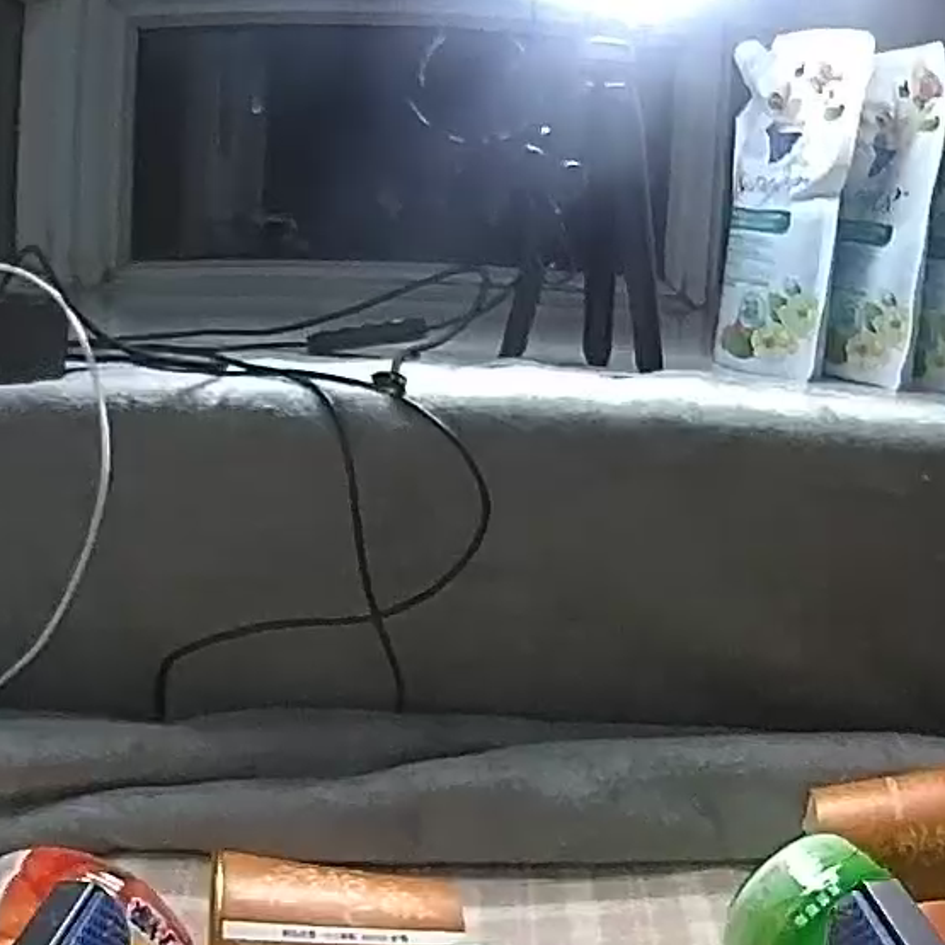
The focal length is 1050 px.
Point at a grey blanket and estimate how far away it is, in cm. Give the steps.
Location: (286, 782)
Edge pixels: (497, 866), (498, 718)
Size in pixels = sqrt((498 - 497)**2 + (866 - 718)**2) = 148 px
True size ~ 6.5 cm
Depth = focal length * true size / size in pixels = 1050 * 6.5 / 148 = 46.1 cm
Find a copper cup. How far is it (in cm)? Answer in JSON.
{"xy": [939, 828], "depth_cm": 38.1}
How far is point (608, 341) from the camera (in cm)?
52.8
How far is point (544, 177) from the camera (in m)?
0.46
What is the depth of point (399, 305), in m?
1.12
